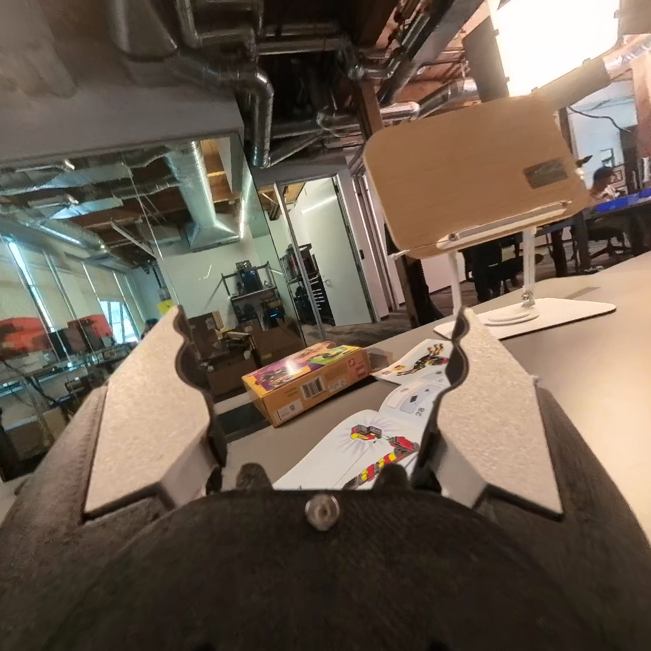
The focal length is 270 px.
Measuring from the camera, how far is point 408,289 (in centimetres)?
299.2

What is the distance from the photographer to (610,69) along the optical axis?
13.276ft

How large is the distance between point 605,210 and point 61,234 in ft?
24.009

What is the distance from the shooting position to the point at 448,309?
3.855 metres

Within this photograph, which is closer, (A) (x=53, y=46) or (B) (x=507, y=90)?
(B) (x=507, y=90)

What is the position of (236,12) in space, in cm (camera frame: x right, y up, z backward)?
(-69.0, 243.3, -212.5)

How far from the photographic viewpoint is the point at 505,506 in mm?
55

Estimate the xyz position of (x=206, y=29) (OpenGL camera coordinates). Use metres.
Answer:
(-0.870, 2.175, -2.006)

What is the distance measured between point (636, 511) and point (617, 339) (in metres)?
0.257

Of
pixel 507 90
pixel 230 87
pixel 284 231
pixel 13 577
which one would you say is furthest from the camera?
pixel 284 231

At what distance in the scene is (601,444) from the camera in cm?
18.5

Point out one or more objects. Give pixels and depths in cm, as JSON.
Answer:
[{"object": "grey table", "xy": [563, 370], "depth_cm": 28.4}, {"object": "yellow lego box", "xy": [310, 382], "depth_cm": 36.1}, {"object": "open instruction booklet", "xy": [370, 447], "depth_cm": 22.2}]

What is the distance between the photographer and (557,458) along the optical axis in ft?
0.207

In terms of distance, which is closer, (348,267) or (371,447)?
(371,447)

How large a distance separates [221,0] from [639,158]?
615.4 centimetres

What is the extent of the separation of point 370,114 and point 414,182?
10.034 feet

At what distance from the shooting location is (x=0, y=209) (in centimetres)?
300.9

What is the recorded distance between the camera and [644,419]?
7.67 inches
